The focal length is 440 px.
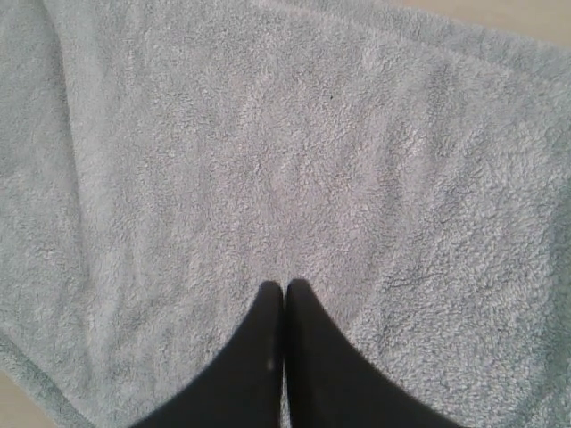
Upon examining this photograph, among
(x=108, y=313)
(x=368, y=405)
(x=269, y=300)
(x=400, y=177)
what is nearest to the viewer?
(x=368, y=405)

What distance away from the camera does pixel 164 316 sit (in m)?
0.288

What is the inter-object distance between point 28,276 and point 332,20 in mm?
284

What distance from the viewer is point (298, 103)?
0.923ft

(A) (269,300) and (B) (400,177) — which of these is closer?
(A) (269,300)

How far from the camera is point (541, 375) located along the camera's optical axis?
21.4 cm

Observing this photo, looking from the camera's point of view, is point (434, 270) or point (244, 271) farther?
point (244, 271)

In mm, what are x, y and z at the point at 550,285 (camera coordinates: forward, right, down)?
(220, 132, 45)

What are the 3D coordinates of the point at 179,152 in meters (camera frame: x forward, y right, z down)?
(0.307, -0.073, -0.030)

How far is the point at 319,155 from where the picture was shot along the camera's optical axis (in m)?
0.272

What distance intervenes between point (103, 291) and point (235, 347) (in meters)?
0.257

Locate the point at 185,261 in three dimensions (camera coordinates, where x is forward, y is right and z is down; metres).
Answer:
(0.290, -0.065, 0.044)

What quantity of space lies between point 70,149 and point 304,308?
0.299 meters

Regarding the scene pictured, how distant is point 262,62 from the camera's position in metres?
0.293

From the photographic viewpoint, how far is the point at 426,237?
9.58 inches

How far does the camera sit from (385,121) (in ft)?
0.860

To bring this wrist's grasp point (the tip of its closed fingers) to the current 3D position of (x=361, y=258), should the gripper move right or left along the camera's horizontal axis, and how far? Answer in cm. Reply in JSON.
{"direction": "right", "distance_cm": 4.5}

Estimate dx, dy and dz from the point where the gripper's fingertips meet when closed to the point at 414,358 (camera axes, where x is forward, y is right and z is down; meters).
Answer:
(0.114, 0.069, 0.055)

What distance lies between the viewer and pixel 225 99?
0.300 m

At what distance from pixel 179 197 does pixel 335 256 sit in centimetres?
11.5

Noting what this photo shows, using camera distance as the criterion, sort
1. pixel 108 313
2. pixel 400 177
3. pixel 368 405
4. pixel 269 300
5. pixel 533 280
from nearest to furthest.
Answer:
pixel 368 405, pixel 269 300, pixel 533 280, pixel 400 177, pixel 108 313

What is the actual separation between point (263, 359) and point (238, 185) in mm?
214

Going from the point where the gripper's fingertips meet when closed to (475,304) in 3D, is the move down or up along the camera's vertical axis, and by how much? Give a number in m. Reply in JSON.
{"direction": "down", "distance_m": 0.025}

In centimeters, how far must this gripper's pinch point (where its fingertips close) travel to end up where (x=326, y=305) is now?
14.1

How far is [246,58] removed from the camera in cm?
29.8

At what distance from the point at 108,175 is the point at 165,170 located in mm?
48
